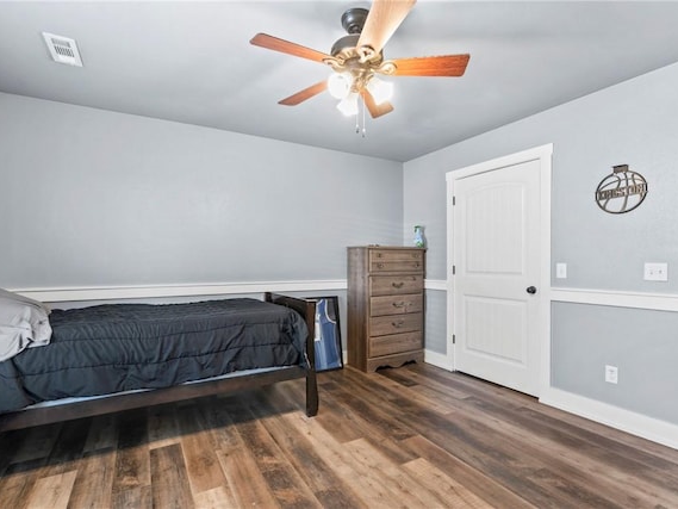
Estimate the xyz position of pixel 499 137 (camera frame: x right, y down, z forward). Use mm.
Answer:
(1477, -1074, 3408)

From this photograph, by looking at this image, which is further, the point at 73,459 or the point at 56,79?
the point at 56,79

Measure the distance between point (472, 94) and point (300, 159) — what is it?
185 centimetres

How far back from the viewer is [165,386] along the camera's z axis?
2.24 meters

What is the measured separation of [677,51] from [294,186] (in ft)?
9.92

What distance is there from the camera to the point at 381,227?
14.5 feet

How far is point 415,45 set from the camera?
2076mm

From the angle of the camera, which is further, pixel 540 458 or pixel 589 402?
pixel 589 402

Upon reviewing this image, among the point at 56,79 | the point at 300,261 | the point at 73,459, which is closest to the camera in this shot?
the point at 73,459

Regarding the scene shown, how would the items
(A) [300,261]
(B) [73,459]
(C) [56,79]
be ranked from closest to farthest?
(B) [73,459]
(C) [56,79]
(A) [300,261]

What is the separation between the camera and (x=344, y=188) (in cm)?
420

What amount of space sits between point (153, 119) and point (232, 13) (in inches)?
69.9

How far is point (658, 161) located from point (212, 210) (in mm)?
3431

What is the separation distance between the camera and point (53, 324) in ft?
6.86

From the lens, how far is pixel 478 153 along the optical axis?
361 centimetres

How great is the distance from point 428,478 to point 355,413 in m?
0.88

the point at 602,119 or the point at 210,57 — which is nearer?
the point at 210,57

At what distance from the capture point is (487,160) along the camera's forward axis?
351 cm

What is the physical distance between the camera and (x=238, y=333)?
2480 millimetres

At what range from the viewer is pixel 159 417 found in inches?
105

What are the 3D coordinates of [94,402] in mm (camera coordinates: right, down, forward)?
(-1399, 846, 2070)

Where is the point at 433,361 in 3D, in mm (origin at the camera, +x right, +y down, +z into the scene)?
(1031, 1178, 4055)

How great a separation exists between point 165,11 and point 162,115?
147cm
